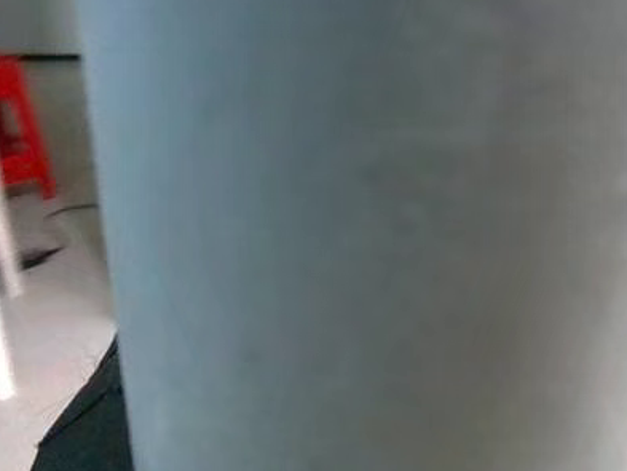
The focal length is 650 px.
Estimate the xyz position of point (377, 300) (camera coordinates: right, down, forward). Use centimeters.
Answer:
(0.5, 0.5, 4.7)

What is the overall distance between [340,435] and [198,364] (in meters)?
0.013

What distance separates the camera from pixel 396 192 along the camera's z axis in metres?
0.043

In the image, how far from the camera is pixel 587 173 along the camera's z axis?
44 millimetres

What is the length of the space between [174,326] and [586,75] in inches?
1.41

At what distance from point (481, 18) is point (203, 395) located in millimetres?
36

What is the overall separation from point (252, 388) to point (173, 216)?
0.62 inches

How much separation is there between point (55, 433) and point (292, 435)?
0.043m

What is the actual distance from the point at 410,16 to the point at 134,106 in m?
0.020

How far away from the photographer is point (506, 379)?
0.163 feet

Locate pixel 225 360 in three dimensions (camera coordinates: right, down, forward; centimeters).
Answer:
(-0.7, 1.0, 5.2)

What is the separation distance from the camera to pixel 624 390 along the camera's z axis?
0.170 ft

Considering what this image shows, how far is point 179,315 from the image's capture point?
5.2 cm

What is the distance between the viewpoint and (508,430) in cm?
5.1

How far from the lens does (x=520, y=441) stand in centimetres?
5.2

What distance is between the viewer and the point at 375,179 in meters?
0.043

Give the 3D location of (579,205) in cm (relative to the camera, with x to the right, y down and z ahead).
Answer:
(1.8, -0.2, 4.5)

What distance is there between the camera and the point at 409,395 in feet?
0.167
